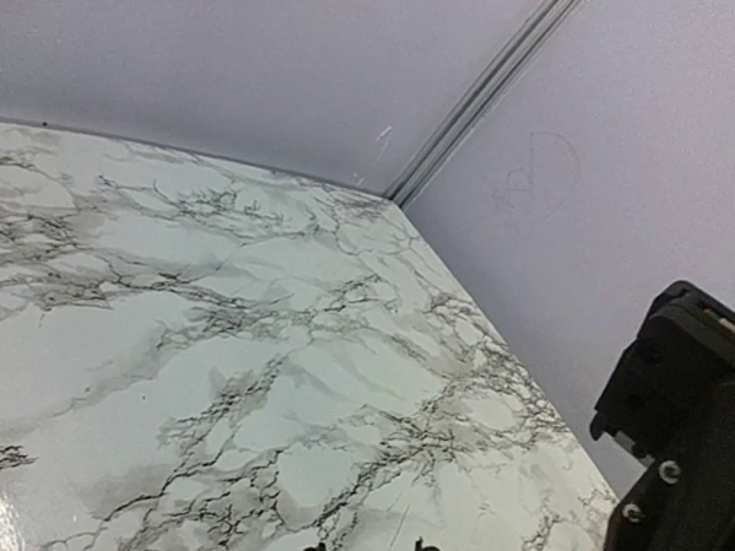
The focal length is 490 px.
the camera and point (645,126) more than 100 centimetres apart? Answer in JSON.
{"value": false}
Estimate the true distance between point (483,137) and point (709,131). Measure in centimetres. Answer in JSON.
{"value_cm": 33.8}
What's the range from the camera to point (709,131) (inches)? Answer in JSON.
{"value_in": 19.8}
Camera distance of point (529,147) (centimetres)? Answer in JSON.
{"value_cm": 67.1}
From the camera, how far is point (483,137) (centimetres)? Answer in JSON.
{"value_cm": 72.2}
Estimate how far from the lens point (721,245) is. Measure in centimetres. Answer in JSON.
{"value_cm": 49.1}
